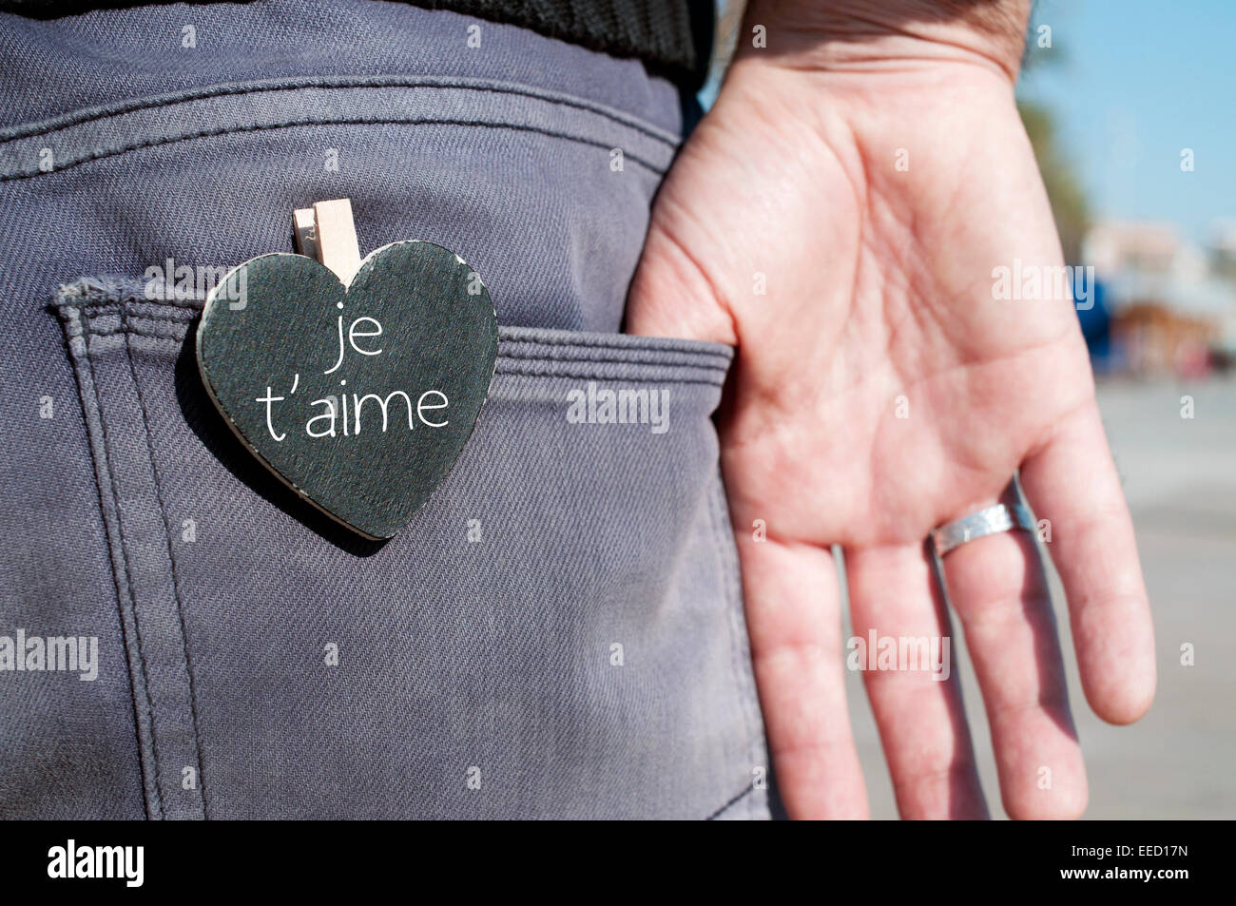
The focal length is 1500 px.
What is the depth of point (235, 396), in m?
0.282
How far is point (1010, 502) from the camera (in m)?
0.379
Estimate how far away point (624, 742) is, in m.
0.317
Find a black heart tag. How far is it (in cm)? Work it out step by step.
Pixel: (354, 375)
Opposite edges: (198, 335), (480, 407)
Size in the image = sqrt((480 - 198)^2 + (407 - 335)^2) = 291 px
True size ≈ 5.7 cm
Depth = focal length * true size / size in the image = 1500 * 5.7 / 291 = 29.4 cm
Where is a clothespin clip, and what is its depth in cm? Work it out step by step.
Pixel: (329, 236)
Opposite edges: (313, 205), (351, 280)
Size in the image = sqrt((351 - 313)^2 + (280 - 205)^2) = 84 px
True size ≈ 1.6 cm
Depth = focal length * true size / size in the image = 1500 * 1.6 / 84 = 28.6 cm
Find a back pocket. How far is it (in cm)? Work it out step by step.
Pixel: (441, 610)
Opposite edges: (110, 542), (743, 641)
Size in the image = sqrt((743 - 110)^2 + (641 - 542)^2) = 641 px
True size ≈ 12.7 cm
Depth = focal length * true size / size in the image = 1500 * 12.7 / 641 = 29.7 cm
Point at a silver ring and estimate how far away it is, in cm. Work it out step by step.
Pixel: (981, 526)
Opposite edges: (932, 540), (1029, 511)
Size in the image = sqrt((1029 - 932)^2 + (540 - 511)^2) = 101 px
True size ≈ 2.5 cm
Depth = focal length * true size / size in the image = 1500 * 2.5 / 101 = 37.1 cm
